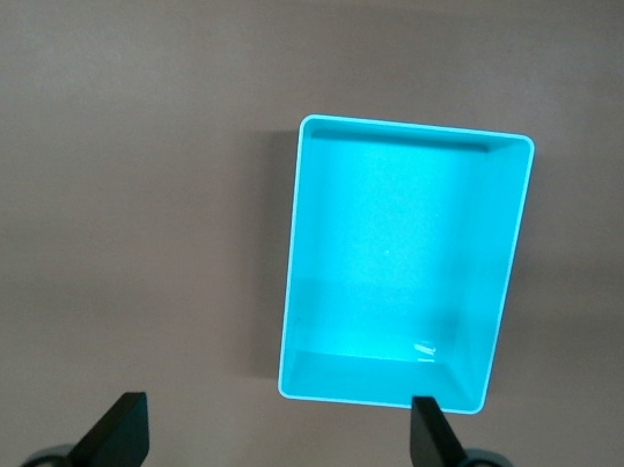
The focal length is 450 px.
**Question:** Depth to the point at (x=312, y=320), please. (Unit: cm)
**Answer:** 57.3 centimeters

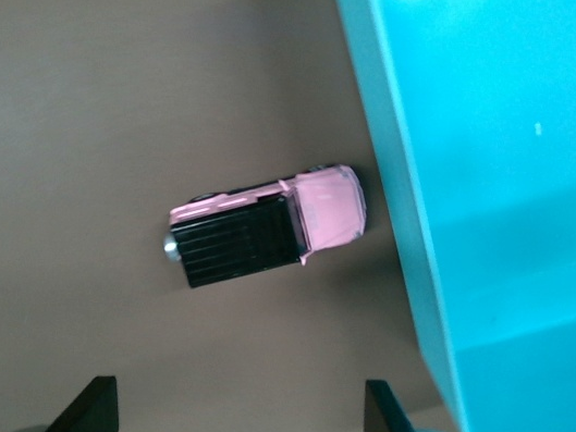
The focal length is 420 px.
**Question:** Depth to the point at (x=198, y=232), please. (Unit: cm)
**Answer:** 21.9 centimeters

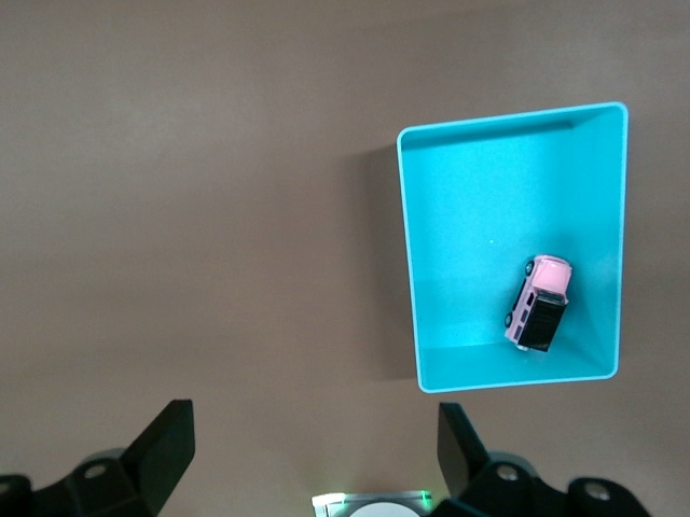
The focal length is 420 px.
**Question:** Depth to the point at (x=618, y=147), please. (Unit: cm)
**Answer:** 40.4 centimeters

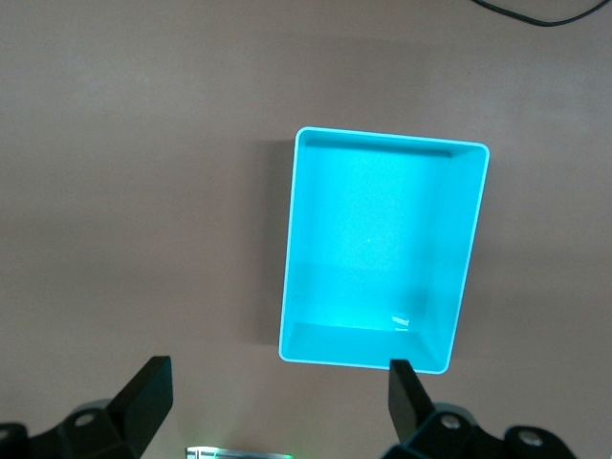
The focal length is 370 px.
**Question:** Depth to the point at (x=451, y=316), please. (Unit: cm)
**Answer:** 47.4 centimeters

